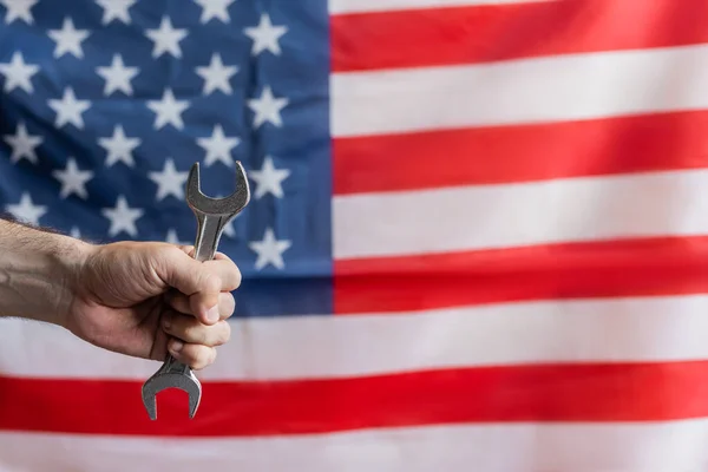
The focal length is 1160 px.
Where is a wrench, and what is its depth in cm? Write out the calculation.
Location: (202, 251)
Edge pixels: (155, 419), (237, 162)
Size in pixels = sqrt((237 - 155)**2 + (419 - 162)**2) = 270 px
Physical size ~ 18.5 cm
Distance from the camera = focal length * physical size / size in pixels = 1160 * 18.5 / 270 = 79.5 cm
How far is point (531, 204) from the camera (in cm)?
104.5
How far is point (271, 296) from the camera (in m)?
1.080
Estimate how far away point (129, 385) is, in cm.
110.6
